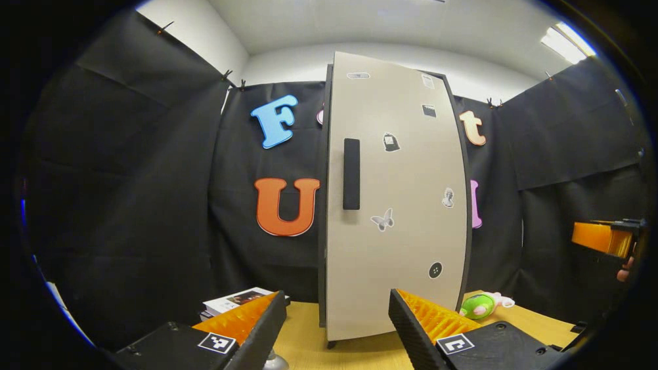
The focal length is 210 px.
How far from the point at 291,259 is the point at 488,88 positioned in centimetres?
221.1

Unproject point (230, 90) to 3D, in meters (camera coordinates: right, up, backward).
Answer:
(-0.633, 0.698, -1.114)

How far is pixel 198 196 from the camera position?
875 millimetres

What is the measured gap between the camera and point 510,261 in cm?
78.9

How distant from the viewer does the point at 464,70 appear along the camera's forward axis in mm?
1393

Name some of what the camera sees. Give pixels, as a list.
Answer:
- dark vertical handle (351, 172)
- tall pale cabinet (326, 193)

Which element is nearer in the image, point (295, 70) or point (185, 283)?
point (185, 283)

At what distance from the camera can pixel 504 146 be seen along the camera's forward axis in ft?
2.924

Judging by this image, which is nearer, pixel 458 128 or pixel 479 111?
pixel 458 128

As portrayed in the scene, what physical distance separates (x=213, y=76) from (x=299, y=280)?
1.348 meters

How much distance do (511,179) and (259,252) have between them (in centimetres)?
141.7

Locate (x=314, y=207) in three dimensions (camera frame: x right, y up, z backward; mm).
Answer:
(-65, -117, -955)

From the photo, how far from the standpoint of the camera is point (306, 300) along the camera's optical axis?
840 millimetres

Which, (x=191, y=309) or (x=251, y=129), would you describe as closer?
(x=191, y=309)

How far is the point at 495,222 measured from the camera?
887 mm

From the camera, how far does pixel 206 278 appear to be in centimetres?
80.6

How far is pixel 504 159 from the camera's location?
88.8 centimetres

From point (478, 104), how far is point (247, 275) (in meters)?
1.820
